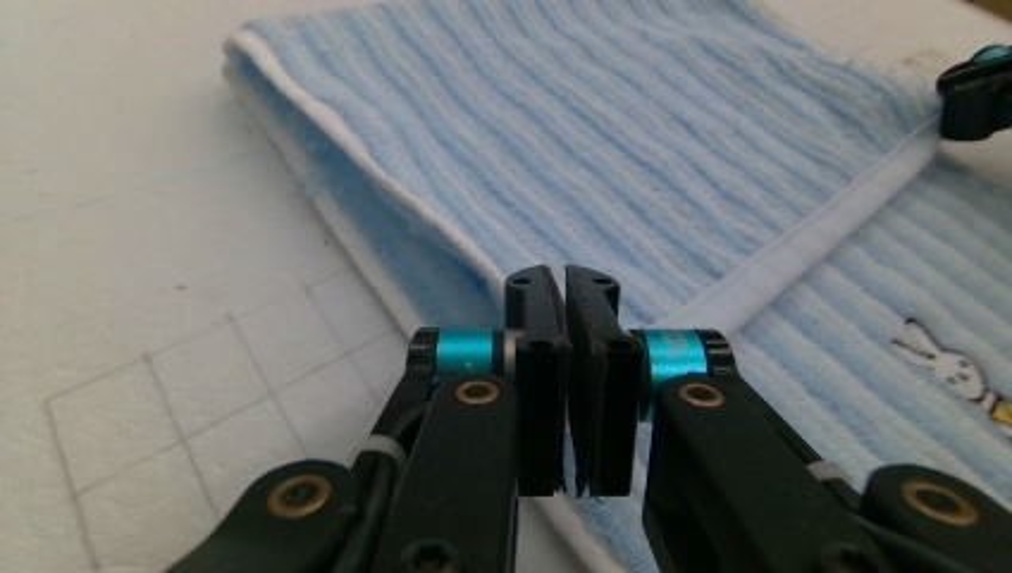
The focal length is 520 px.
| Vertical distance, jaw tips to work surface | 1.1 inches |
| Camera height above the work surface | 4.7 inches |
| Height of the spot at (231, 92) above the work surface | 0.0 inches |
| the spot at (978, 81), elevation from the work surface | 1.5 inches |
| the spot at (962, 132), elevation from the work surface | 0.8 inches |
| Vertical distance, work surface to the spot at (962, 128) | 0.9 inches |
